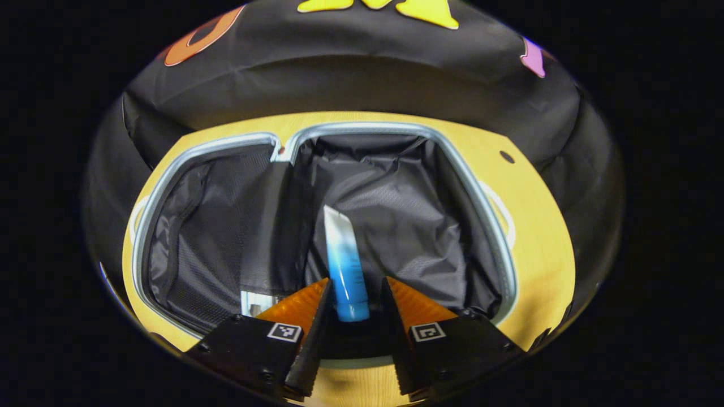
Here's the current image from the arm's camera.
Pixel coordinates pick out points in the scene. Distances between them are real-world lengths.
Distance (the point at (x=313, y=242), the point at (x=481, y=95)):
51.3 cm
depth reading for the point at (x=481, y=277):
14.5 cm
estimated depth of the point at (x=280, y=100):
31.9 cm
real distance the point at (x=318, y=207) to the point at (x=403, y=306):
15.2 cm
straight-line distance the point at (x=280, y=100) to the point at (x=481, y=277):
50.9 cm
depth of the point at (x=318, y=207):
20.8 cm
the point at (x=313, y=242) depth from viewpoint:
18.2 cm
